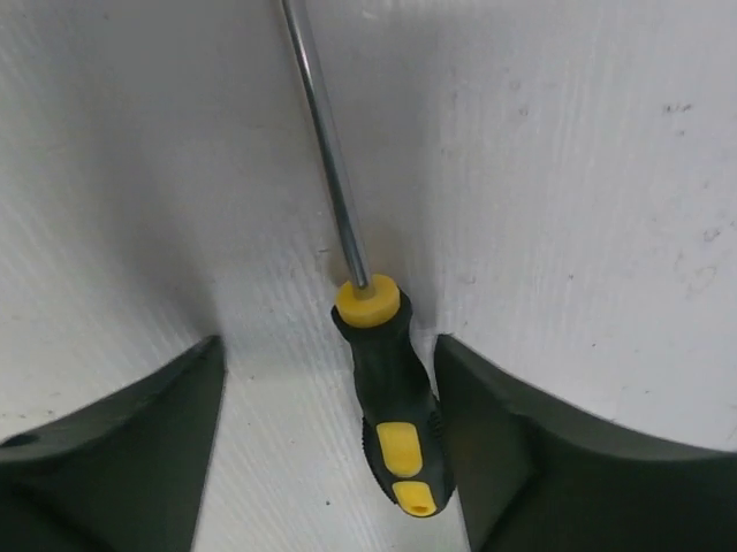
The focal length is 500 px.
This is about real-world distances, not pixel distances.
The direct distance between the spot at pixel (371, 119) and the spot at pixel (328, 361) works out to 0.081 m.
Of the two, the spot at pixel (577, 299) and the spot at pixel (388, 345), the one nearest the camera is the spot at pixel (388, 345).
From the lens, the spot at pixel (386, 286) is about 0.134 m away.
